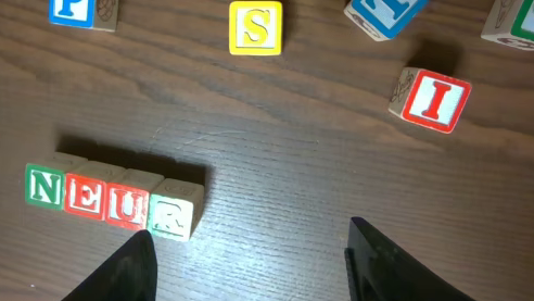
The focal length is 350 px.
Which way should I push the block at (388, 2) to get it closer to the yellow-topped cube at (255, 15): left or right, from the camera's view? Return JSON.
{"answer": "left"}
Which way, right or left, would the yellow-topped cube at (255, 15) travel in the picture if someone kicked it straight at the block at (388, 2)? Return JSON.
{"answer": "right"}
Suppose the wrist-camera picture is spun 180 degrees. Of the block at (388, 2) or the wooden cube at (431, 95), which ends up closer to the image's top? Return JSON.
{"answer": "the wooden cube"}
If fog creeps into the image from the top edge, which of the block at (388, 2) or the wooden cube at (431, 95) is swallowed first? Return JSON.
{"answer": "the block"}
